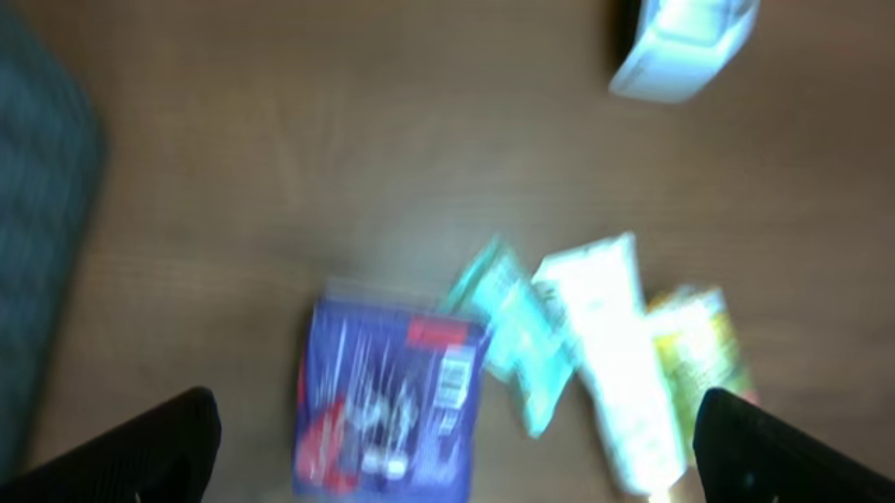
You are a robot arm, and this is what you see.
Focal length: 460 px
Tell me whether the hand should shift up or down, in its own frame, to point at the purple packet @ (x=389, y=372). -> Shift down.
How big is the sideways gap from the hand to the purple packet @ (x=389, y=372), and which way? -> Should be 3.9 cm left.
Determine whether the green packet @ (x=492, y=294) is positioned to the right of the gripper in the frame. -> yep
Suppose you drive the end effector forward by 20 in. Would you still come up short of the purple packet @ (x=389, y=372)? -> nope
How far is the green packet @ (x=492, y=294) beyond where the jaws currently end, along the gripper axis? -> 23.9 cm in the pointing direction.
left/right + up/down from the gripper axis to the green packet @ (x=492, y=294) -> The gripper should go 3.4 cm right and 11.6 cm down.
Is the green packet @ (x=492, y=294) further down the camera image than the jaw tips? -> Nope.
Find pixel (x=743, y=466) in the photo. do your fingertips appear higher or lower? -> In the photo, the fingertips appear higher than pixel (x=743, y=466).
